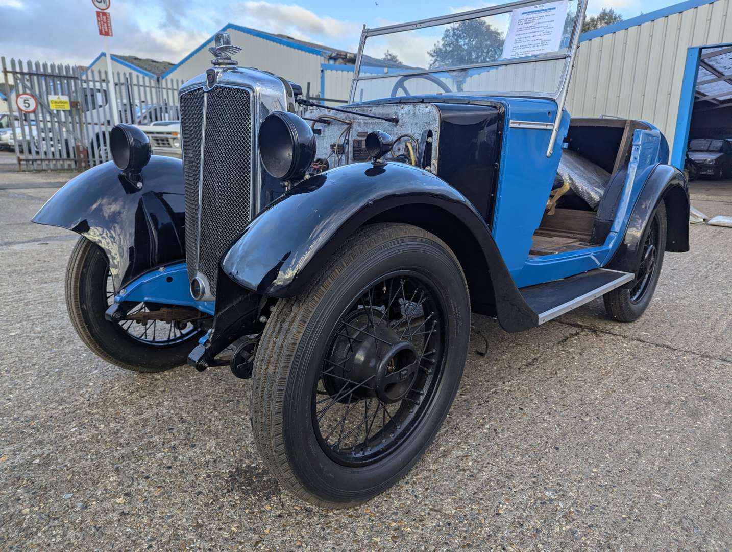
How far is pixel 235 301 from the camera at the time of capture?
1.75 metres

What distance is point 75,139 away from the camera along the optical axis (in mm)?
12555

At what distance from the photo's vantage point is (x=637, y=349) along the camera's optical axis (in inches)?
125

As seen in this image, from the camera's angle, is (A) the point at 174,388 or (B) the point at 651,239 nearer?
(A) the point at 174,388

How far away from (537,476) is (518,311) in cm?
69

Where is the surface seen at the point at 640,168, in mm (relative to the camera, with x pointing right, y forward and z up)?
(1907, 3463, 747)

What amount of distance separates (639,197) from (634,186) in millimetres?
82

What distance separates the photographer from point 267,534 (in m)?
1.60

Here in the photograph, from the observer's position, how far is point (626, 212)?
333cm

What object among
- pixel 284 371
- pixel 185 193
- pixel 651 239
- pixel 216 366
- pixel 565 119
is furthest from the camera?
pixel 651 239

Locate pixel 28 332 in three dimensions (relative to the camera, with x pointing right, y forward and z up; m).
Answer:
(-2.11, 3.12, -0.36)

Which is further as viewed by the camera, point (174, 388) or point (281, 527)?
point (174, 388)

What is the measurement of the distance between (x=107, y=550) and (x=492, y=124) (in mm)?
2315

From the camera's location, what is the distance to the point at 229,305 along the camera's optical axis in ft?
5.72

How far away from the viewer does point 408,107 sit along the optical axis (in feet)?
8.18

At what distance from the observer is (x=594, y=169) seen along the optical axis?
3.99 meters

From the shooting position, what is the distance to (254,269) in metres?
1.48

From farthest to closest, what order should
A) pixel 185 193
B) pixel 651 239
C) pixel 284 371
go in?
1. pixel 651 239
2. pixel 185 193
3. pixel 284 371

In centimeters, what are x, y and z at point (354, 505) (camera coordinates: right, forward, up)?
(-4, 172, -79)

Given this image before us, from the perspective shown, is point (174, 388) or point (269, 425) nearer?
point (269, 425)

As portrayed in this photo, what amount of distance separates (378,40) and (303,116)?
1314 mm

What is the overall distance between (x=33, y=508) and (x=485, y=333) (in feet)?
8.35

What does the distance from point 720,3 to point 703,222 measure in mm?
3612
